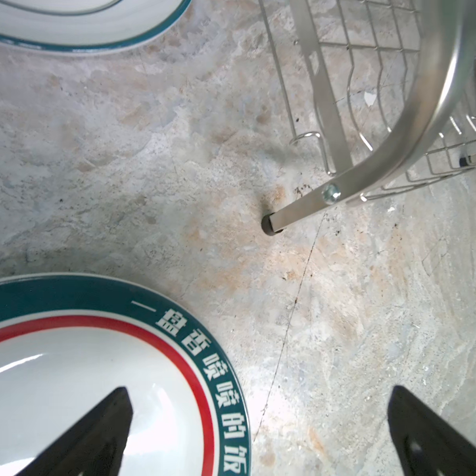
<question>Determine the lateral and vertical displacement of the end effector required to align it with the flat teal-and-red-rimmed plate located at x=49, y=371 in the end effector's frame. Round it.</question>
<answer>Left 11 centimetres, down 3 centimetres.</answer>
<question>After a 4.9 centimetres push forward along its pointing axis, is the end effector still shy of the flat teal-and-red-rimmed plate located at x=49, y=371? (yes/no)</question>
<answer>No.</answer>
